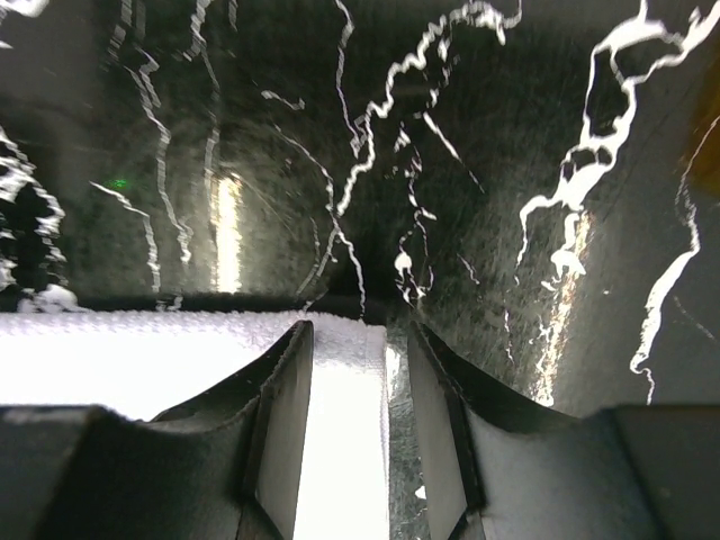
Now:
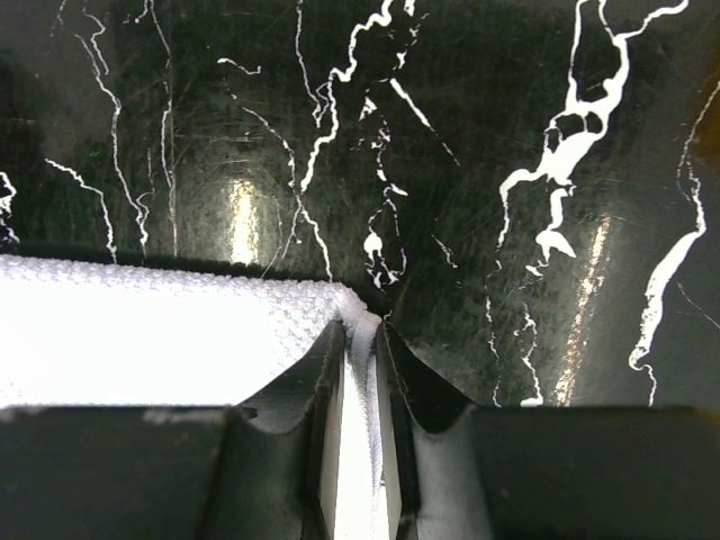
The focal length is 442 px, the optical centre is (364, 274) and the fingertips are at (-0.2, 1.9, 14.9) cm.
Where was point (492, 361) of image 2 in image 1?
[508, 367]
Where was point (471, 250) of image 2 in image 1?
[493, 268]
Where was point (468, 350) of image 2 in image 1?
[487, 357]
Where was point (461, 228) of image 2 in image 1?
[484, 249]
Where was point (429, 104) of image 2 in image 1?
[458, 138]
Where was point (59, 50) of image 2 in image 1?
[111, 83]
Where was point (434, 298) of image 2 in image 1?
[458, 311]
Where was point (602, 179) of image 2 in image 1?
[610, 205]
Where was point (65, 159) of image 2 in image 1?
[113, 183]
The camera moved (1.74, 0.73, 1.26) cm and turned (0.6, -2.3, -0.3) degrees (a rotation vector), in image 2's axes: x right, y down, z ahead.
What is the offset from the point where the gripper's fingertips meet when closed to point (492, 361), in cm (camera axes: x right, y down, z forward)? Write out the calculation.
Match in image 1: (508, 367)
Lens distortion: small
Corrected for the turn = (508, 367) rotated by (-0.6, 2.3, 0.3) degrees = (528, 374)
Parallax in x = 528 - 492 = 36 px
Pixels from centre = 528 - 364 = 164 px
Depth = (focal length * move right - pixels from centre * move ahead) / parallax = (442 * 1.74 - 164 * 1.26) / 36 = (769.08 - 206.64) / 36 = 562.44 / 36 = 15.6 cm
Right of the camera = (x - centre x) * depth / focal length = (492 - 364) * 15.6 / 442 = 4.5 cm
Down from the camera = (y - centre y) * depth / focal length = (361 - 274) * 15.6 / 442 = 3.1 cm
From the fingertips = (right, down, depth) - fingertips = (4.5, 3.1, 15.6) - (-0.2, 1.9, 14.9) = (4.7, 1.2, 0.7) cm
Would closing now pinch that exact spot? maybe
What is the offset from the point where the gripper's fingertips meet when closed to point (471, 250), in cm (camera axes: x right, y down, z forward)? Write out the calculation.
Match in image 1: (493, 268)
Lens distortion: small
Corrected for the turn = (493, 268) rotated by (-0.6, 2.3, 0.3) degrees = (513, 273)
Parallax in x = 513 - 471 = 42 px
Pixels from centre = 513 - 364 = 149 px
Depth = (focal length * move right - pixels from centre * move ahead) / parallax = (442 * 1.74 - 149 * 1.26) / 42 = (769.08 - 187.74) / 42 = 581.34 / 42 = 13.8 cm
Right of the camera = (x - centre x) * depth / focal length = (471 - 364) * 13.8 / 442 = 3.3 cm
Down from the camera = (y - centre y) * depth / focal length = (250 - 274) * 13.8 / 442 = -0.7 cm
From the fingertips = (right, down, depth) - fingertips = (3.3, -0.7, 13.8) - (-0.2, 1.9, 14.9) = (3.5, -2.6, -1.1) cm
Would closing now pinch that exact spot? no
